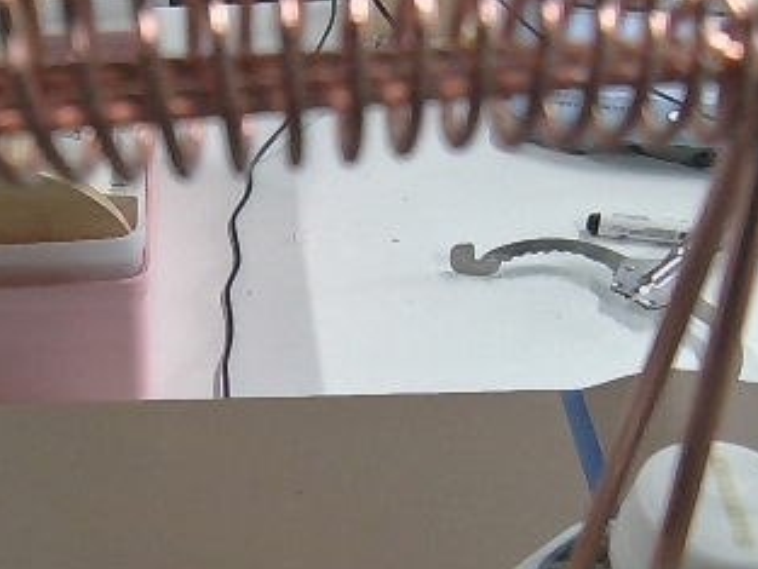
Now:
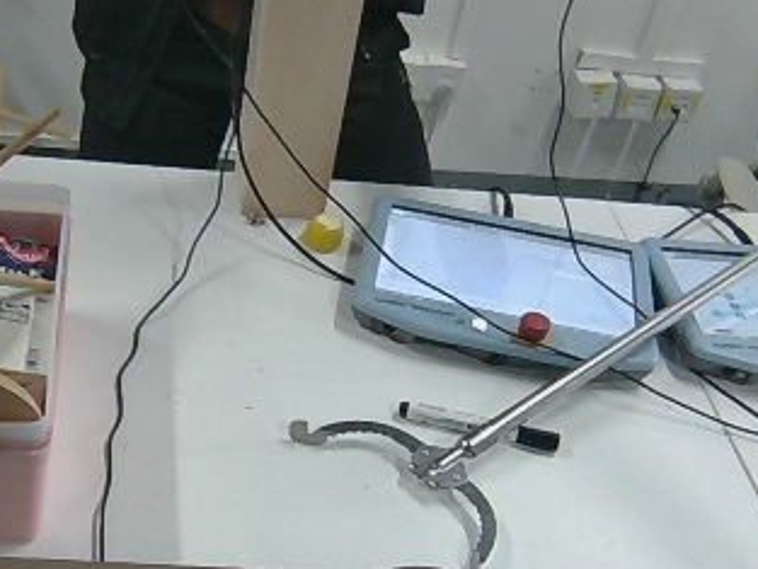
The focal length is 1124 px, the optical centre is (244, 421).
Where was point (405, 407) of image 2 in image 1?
[596, 221]
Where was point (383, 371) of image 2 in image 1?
[562, 187]
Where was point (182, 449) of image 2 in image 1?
[318, 291]
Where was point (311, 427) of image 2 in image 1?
[478, 252]
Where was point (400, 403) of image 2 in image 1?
[589, 216]
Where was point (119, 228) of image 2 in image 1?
hidden
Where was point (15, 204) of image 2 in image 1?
hidden
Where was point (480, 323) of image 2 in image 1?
hidden
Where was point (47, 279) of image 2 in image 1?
hidden
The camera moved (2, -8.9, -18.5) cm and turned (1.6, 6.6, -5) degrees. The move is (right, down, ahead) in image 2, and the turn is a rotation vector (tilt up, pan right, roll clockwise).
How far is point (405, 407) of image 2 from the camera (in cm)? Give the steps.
Same point in image 1: (596, 221)
Lens distortion: small
Corrected for the turn = (596, 221) rotated by (-1.6, -6.6, 5) degrees = (471, 283)
Parallax in y = 283 - 407 = -124 px
Pixels from centre = 283 - 421 = -138 px
Depth = (focal length × move down - pixels from centre × move ahead) / parallax = (1124 × (-8.9) - (-138) × (-18.5)) / (-124) = (-10003.6 - 2553) / (-124) = -12556.6 / (-124) = 101.3 cm
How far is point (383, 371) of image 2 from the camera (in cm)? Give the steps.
Same point in image 1: (562, 187)
Lens distortion: small
Corrected for the turn = (562, 187) rotated by (-1.6, -6.6, 5) degrees = (442, 247)
Parallax in y = 247 - 371 = -124 px
Pixels from centre = 247 - 421 = -174 px
Depth = (focal length × move down - pixels from centre × move ahead) / parallax = (1124 × (-8.9) - (-174) × (-18.5)) / (-124) = (-10003.6 - 3219) / (-124) = -13222.6 / (-124) = 106.6 cm
